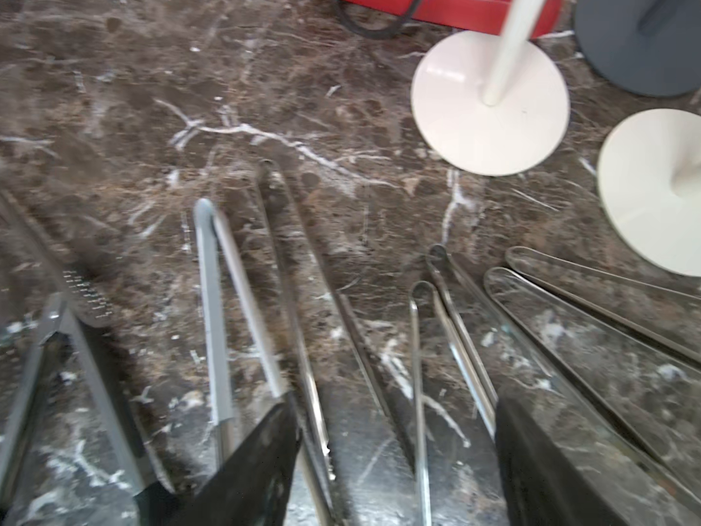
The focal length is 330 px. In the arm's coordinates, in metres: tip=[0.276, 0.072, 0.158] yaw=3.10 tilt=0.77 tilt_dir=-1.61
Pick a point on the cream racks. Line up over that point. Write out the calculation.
Cream racks: pixel (488, 105)
Spot straight below the gripper: (395, 373)
Offset right in the picture ≈ 0.080 m
Offset up in the picture ≈ 0.208 m
Picture right, in the arm's axes = (cos(yaw), sin(yaw)) = (cos(3.10), sin(3.10)) = (-0.999, 0.042)
Picture up, in the arm's axes = (-sin(yaw), cos(yaw)) = (-0.042, -0.999)
Move = offset right × picture right + offset up × picture up = 0.080 × (-0.999, 0.042) + 0.208 × (-0.042, -0.999) = (-0.089, -0.204) m
Goal = tip + move = (0.276, 0.072) + (-0.089, -0.204) = (0.187, -0.132) m
Length of the move = √((-0.089)² + (-0.204)²) = 0.223 m
Lined up to begin with (within 0.02 m)? 0.223 ≥ 0.02, so no
